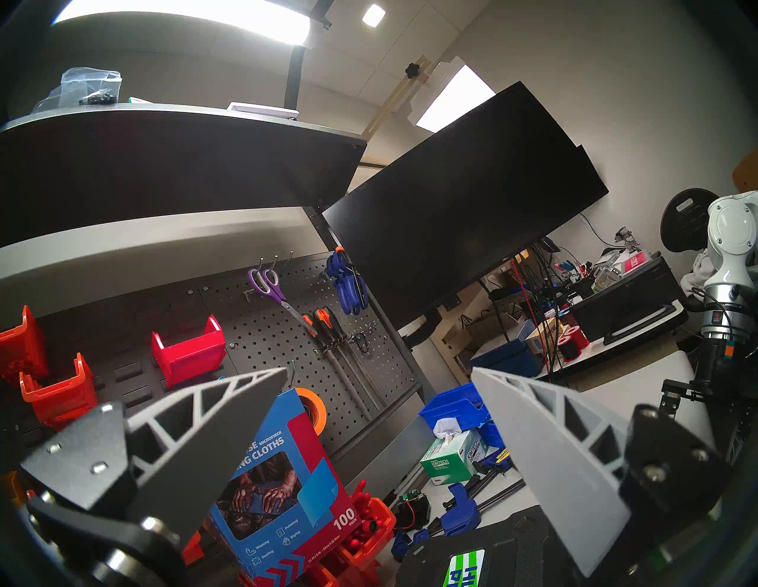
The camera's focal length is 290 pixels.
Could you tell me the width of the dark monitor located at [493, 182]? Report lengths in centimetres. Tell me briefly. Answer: Close to 34.4 cm.
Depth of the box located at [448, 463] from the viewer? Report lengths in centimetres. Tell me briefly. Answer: 64.2 cm or so.
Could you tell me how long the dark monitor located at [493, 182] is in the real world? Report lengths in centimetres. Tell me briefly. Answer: close to 60.0 cm
